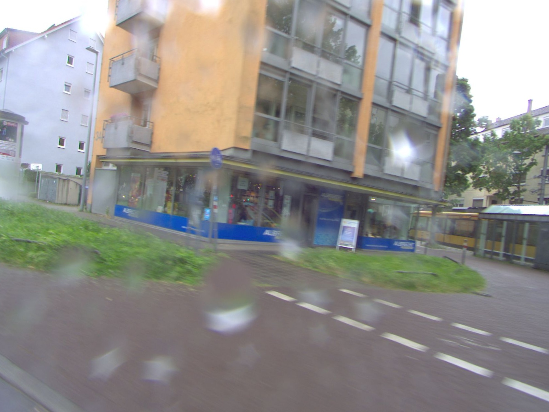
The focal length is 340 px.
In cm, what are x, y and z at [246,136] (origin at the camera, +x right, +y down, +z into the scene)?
(-89, -215, 1090)

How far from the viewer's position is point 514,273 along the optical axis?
14.3 meters

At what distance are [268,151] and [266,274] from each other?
4.92 meters

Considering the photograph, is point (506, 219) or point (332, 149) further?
point (506, 219)

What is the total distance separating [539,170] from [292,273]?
3844 centimetres

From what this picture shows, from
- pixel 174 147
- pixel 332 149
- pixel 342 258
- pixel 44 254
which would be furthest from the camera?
pixel 174 147

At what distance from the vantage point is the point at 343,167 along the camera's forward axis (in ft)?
42.9

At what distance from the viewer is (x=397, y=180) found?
14.6 m

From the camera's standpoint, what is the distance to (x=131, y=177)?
16.6m

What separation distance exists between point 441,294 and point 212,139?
863 cm

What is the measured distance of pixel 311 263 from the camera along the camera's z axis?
32.1ft

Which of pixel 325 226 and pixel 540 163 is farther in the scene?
pixel 540 163

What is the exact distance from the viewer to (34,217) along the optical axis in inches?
413

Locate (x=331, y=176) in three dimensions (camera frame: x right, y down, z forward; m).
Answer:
(2.18, -1.08, 13.07)

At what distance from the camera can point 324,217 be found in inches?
570

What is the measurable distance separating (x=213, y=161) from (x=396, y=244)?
10.6 meters

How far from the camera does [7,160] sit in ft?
48.8

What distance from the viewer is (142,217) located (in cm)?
1455

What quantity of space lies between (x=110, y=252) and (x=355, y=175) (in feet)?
31.6

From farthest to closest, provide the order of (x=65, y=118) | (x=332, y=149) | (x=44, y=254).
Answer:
1. (x=65, y=118)
2. (x=332, y=149)
3. (x=44, y=254)

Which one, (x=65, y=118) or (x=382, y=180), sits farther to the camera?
(x=65, y=118)

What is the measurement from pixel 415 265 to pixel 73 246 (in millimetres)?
9927

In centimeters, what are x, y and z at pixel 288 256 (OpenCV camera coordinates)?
(44, 151, 1047)
